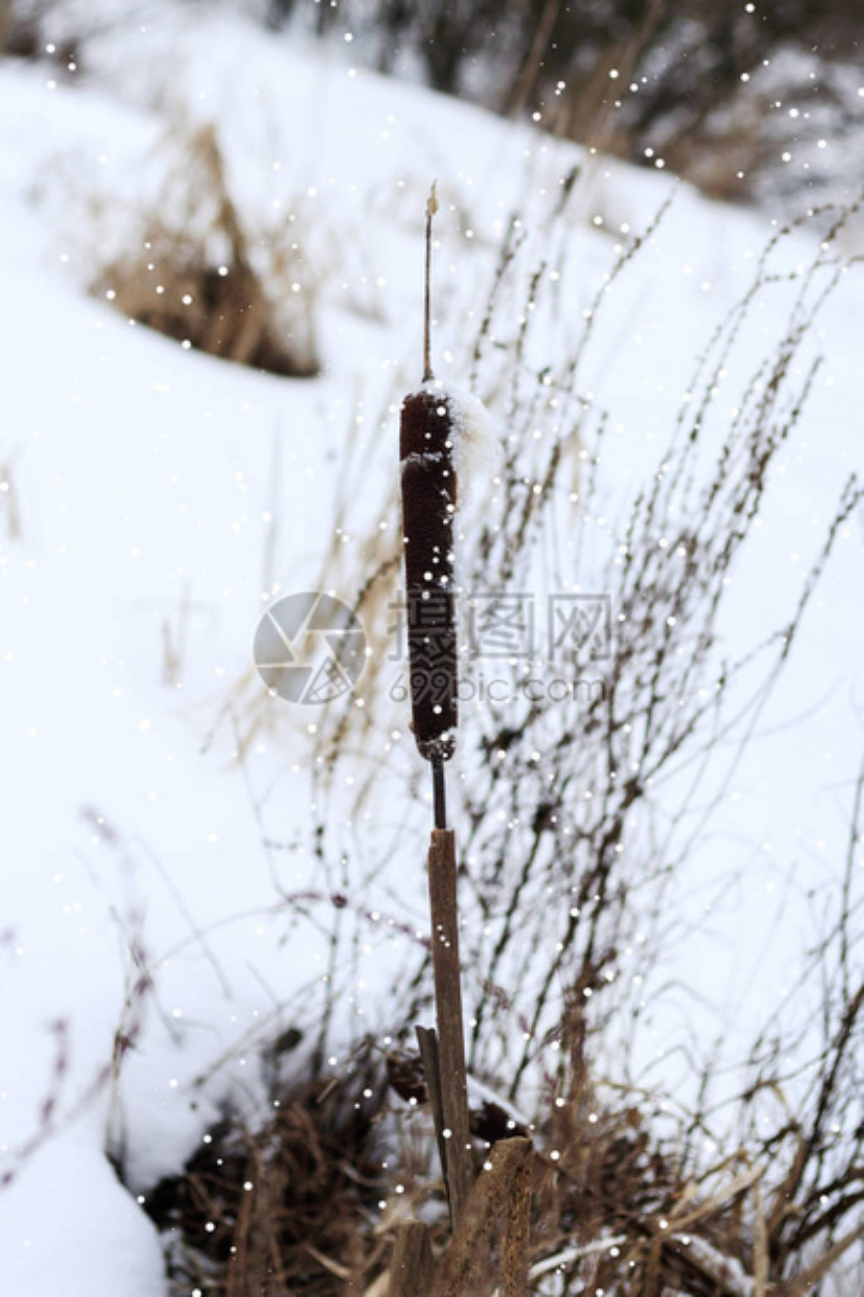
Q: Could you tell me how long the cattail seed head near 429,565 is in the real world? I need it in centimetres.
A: 17.0 centimetres
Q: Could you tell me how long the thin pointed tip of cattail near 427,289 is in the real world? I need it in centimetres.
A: 9.2 centimetres
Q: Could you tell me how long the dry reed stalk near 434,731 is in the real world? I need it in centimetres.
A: 47.9 centimetres
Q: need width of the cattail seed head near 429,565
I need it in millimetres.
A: 19 millimetres
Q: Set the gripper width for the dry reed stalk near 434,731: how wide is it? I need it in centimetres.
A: 1.6 centimetres
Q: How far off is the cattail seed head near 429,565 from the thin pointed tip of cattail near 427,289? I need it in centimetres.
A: 12.7 centimetres
